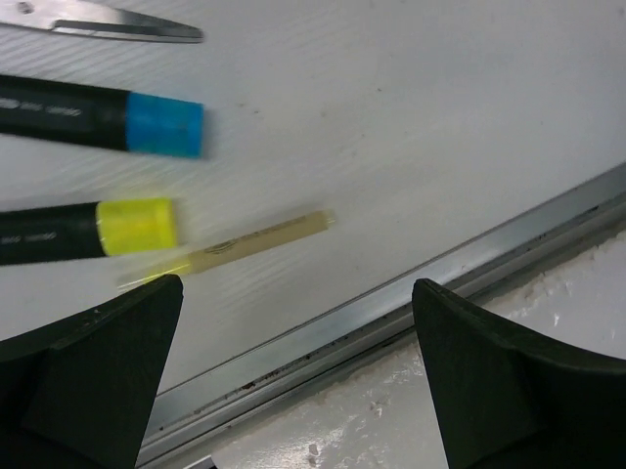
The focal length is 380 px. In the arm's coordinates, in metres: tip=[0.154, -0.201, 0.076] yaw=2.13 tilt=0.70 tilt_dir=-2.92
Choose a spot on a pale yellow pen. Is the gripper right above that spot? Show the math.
Pale yellow pen: pixel (279, 234)
Spot straight below the gripper: (268, 246)
Gap right in the image ≈ 0.006 m
Gap up in the image ≈ 0.006 m
Image right, in the arm's axes = (cos(yaw), sin(yaw)) = (cos(2.13), sin(2.13)) = (-0.531, 0.848)
Image up, in the arm's axes = (-sin(yaw), cos(yaw)) = (-0.848, -0.531)
Move = gap right × image right + gap up × image up = 0.006 × (-0.531, 0.848) + 0.006 × (-0.848, -0.531) = (-0.008, 0.002) m
New position = tip + move = (0.154, -0.201) + (-0.008, 0.002) = (0.146, -0.199) m
Distance to move = √((-0.008)² + 0.002²) = 0.008 m
Lined up (within 0.02 m)? 0.008 < 0.02, so yes
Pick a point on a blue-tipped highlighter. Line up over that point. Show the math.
Blue-tipped highlighter: pixel (115, 119)
Spot straight below the gripper: (268, 246)
Gap right in the image ≈ -0.068 m
Gap up in the image ≈ 0.064 m
Image right, in the arm's axes = (cos(yaw), sin(yaw)) = (cos(2.13), sin(2.13)) = (-0.531, 0.848)
Image up, in the arm's axes = (-sin(yaw), cos(yaw)) = (-0.848, -0.531)
Move = gap right × image right + gap up × image up = -0.068 × (-0.531, 0.848) + 0.064 × (-0.848, -0.531) = (-0.018, -0.092) m
New position = tip + move = (0.154, -0.201) + (-0.018, -0.092) = (0.136, -0.293) m
Distance to move = √((-0.018)² + (-0.092)²) = 0.094 m
Already lined up (within 0.02 m)? 0.094 ≥ 0.02, so no
